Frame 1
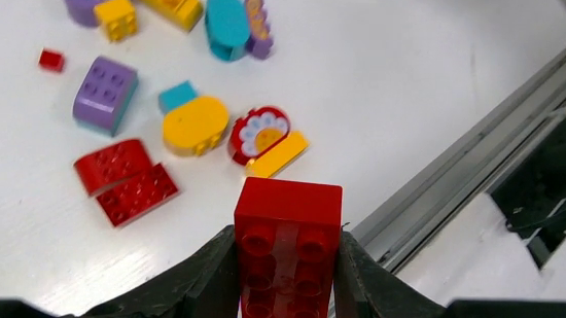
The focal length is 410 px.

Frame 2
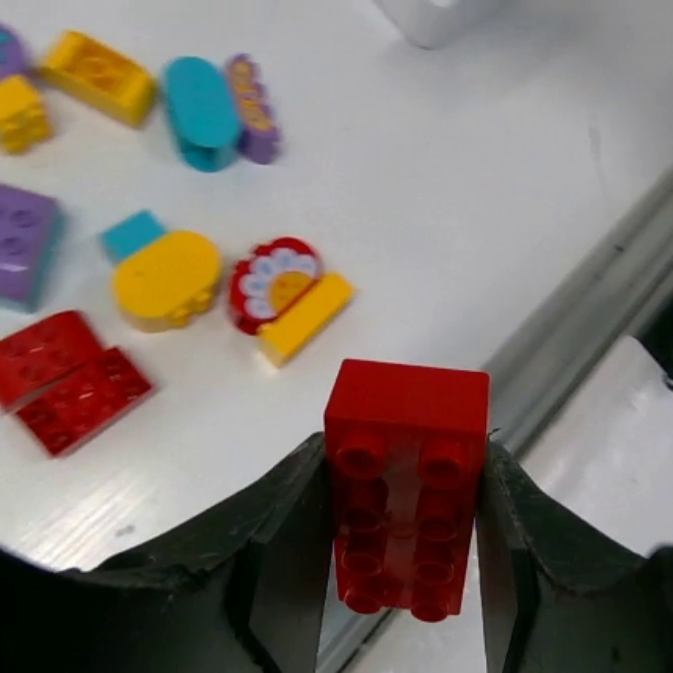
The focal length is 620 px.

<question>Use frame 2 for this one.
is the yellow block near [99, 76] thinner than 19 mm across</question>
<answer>no</answer>
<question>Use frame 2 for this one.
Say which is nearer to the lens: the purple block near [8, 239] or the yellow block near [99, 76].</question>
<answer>I'd say the purple block.</answer>
